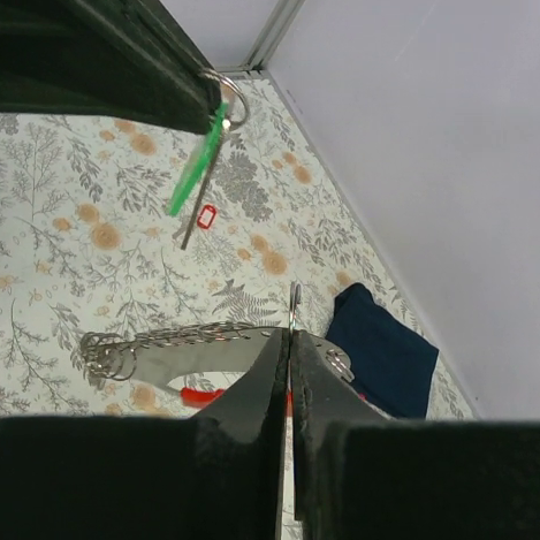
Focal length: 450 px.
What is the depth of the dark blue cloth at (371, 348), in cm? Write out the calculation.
Actual size ≈ 22.0 cm
Endpoints: (334, 316), (429, 397)
Size in pixels = √((429 - 334)² + (397 - 316)²) = 125 px
Depth = focal length · actual size / size in pixels = 450 · 22.0 / 125 = 79.2 cm
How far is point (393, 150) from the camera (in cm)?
81.6
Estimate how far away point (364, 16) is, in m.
0.768
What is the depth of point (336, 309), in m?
0.764
